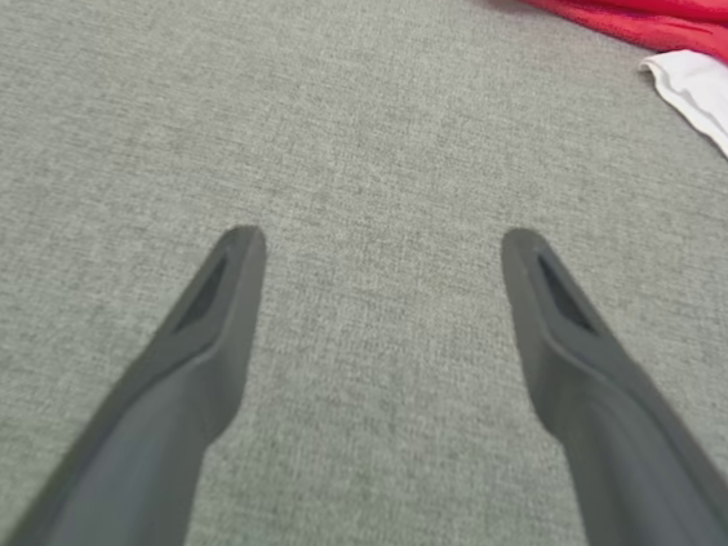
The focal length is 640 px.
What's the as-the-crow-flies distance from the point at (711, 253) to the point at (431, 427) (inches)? Approximately 4.1 in
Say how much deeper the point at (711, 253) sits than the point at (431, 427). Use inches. Approximately 1.5 in
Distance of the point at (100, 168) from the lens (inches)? Approximately 6.7 in
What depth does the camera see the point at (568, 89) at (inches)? Approximately 8.7 in
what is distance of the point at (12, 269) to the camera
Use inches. Approximately 6.0 in
